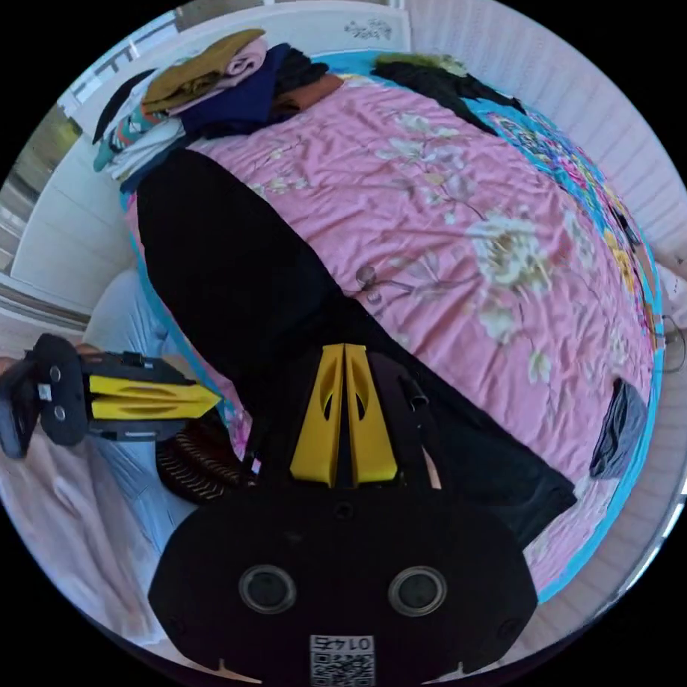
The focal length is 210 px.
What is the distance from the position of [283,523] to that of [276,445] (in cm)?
2.9

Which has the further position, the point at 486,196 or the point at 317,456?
the point at 486,196

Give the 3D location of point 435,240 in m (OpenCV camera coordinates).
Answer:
(0.146, -0.164, 0.291)

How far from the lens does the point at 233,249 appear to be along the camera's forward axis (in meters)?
0.275

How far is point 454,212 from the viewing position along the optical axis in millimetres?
298

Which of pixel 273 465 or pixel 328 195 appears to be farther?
pixel 328 195

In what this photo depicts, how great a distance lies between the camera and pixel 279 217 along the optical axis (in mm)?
293

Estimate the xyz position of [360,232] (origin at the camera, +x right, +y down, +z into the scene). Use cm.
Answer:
(2.6, -16.9, 29.4)

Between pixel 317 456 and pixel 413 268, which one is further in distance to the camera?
pixel 413 268

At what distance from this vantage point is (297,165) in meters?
0.320

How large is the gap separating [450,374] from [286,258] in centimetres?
27.4

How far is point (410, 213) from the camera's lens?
30.2 centimetres

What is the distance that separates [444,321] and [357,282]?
0.131m

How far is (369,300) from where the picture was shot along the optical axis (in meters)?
0.277

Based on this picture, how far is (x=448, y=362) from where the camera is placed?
257 mm

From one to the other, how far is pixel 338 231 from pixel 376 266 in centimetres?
8.2

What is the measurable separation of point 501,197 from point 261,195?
1.567 ft

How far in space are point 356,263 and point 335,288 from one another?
2.02 inches

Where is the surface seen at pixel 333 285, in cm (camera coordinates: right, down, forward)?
(-1.3, -8.0, 28.0)

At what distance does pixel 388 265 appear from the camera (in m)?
0.286

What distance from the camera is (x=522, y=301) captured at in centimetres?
26.2
